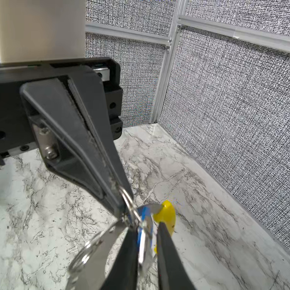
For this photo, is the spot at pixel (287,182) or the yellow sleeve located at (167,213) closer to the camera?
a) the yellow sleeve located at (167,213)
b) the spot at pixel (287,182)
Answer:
a
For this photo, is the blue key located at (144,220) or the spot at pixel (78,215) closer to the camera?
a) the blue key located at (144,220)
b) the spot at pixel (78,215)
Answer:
a
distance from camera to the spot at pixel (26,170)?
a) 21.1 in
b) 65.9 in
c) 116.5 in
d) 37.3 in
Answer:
a
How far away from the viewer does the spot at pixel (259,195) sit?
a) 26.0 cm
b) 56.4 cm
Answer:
b
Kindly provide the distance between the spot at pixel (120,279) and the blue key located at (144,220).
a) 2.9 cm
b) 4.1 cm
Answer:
a
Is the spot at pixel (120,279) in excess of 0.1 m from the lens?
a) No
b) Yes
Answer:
a
